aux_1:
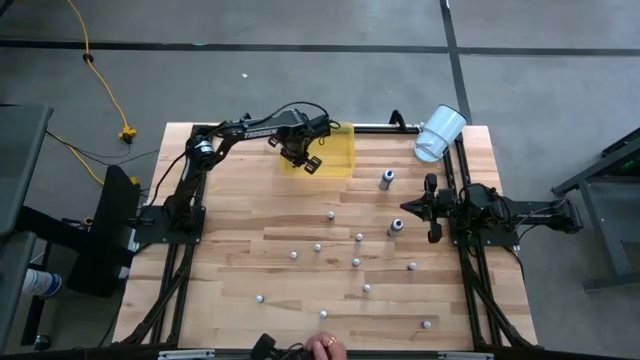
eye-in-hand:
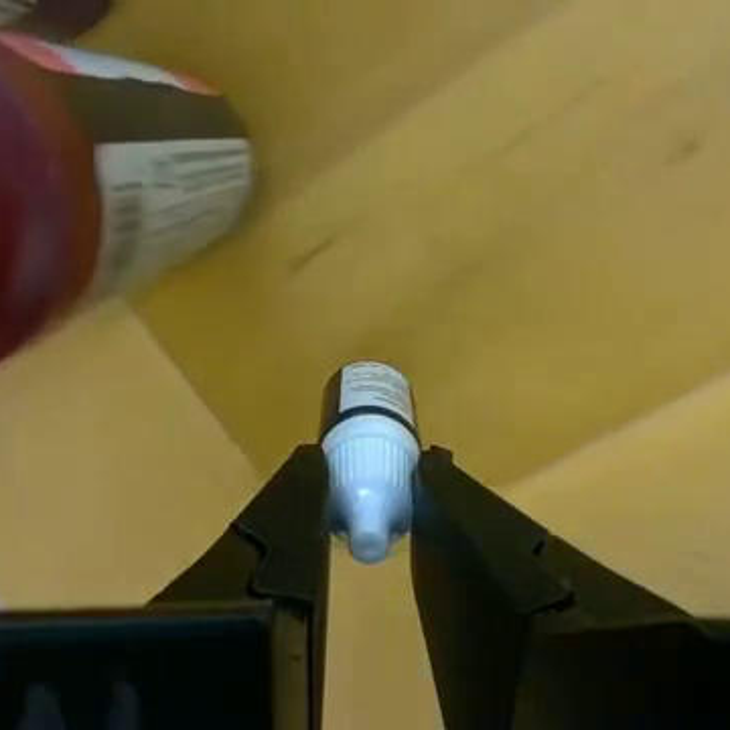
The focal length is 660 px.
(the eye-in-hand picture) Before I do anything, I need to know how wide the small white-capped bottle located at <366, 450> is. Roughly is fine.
14mm
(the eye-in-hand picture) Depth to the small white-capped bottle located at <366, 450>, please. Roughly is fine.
100mm
